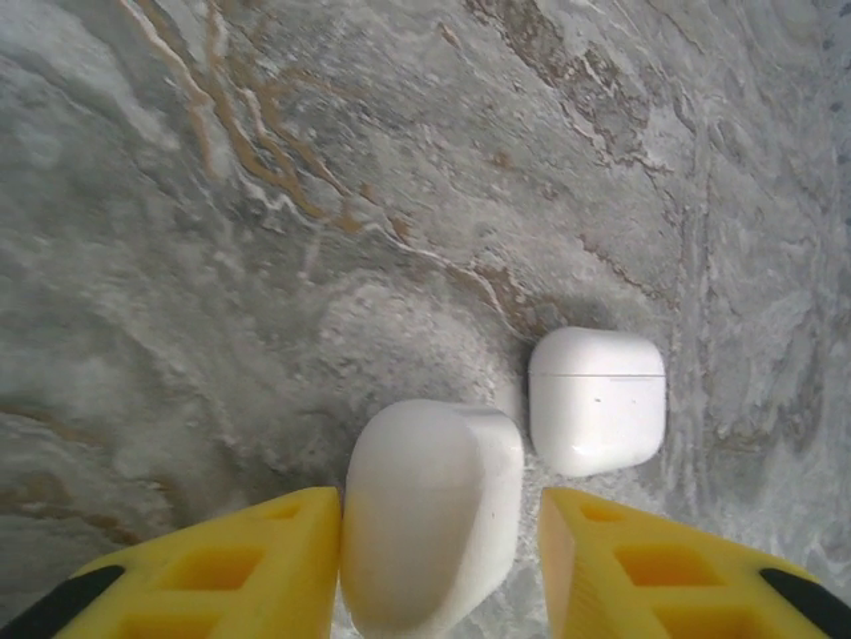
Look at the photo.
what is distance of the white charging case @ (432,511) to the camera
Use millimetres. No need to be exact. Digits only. 94
